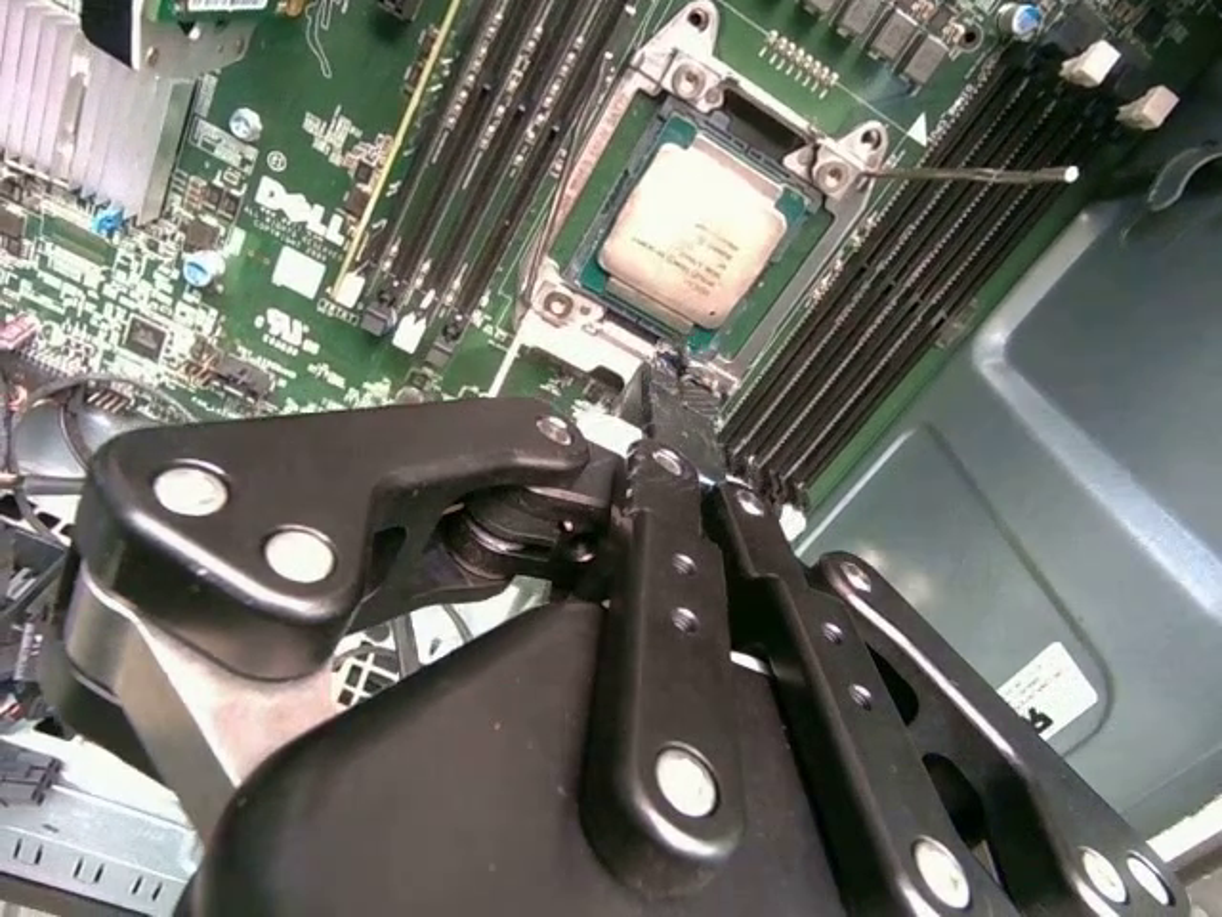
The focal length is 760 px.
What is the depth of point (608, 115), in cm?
20.0
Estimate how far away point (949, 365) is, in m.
0.235
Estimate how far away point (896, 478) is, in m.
0.236
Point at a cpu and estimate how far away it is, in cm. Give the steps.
Pixel: (690, 234)
Edges: (656, 300), (737, 162)
Size in pixels = sqrt((737 - 656)**2 + (300 - 162)**2) = 160 px
Real size ~ 4.3 cm
Depth = focal length * real size / size in pixels = 760 * 4.3 / 160 = 20.4 cm
